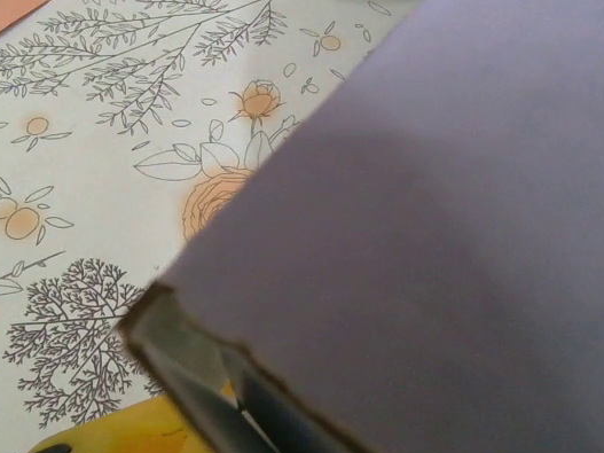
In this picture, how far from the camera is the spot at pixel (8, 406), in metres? 0.136 m.
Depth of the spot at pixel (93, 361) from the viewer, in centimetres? 14.4 cm.
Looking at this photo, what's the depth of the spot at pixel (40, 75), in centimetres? 18.4 cm.
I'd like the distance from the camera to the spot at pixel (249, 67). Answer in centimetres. 19.8 cm.
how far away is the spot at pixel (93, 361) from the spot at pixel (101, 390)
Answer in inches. 0.4 in.
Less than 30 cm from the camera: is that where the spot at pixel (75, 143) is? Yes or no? Yes.
